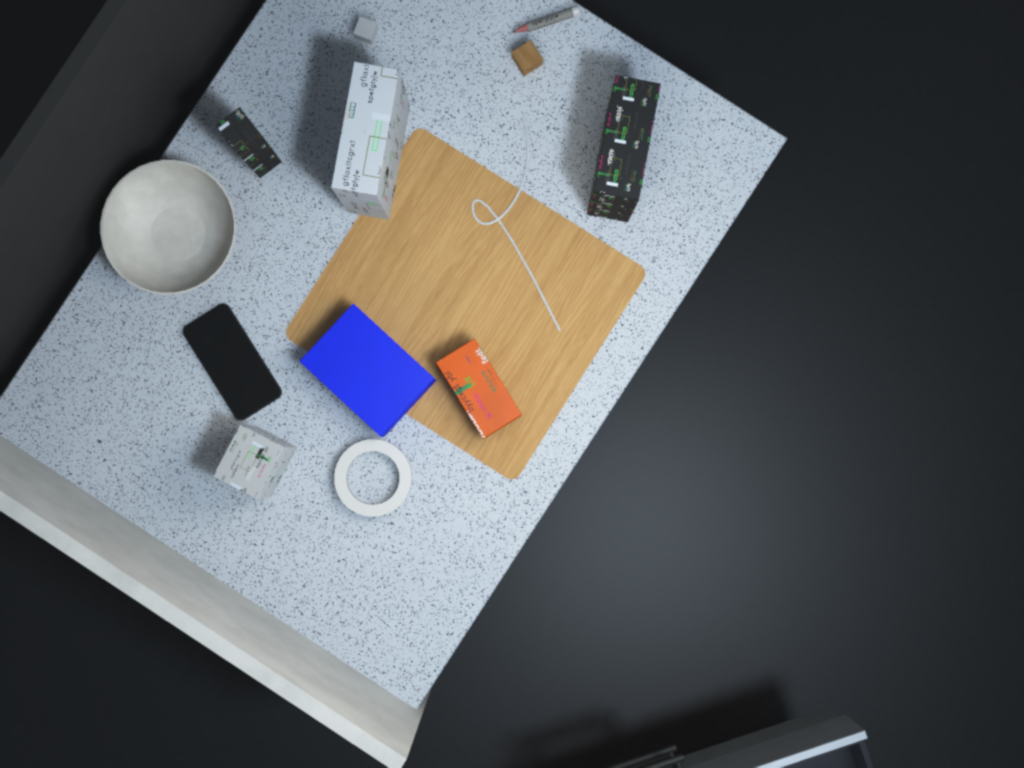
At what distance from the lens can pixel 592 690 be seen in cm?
274.9

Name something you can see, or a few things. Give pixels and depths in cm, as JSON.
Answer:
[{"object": "block", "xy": [366, 30], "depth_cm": 211.1}]

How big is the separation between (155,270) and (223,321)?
0.397 ft

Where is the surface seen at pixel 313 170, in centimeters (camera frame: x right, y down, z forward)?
(-28.7, -30.9, 212.9)

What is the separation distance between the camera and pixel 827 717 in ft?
7.326

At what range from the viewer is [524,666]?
2751mm

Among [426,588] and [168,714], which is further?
[168,714]

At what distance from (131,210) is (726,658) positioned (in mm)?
1374

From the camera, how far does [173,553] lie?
2077 millimetres

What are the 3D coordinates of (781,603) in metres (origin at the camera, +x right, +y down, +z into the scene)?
(0.504, 0.411, 2.756)

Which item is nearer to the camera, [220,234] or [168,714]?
[220,234]

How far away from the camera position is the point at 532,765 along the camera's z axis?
274.2 centimetres

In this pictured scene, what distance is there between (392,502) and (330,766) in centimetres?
87.2

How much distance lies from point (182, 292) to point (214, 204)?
142 millimetres

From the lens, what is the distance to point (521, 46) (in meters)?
2.103

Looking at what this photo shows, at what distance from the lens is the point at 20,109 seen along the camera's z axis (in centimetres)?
280.1

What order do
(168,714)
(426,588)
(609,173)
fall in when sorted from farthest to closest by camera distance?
1. (168,714)
2. (426,588)
3. (609,173)

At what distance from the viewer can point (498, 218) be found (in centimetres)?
212.0
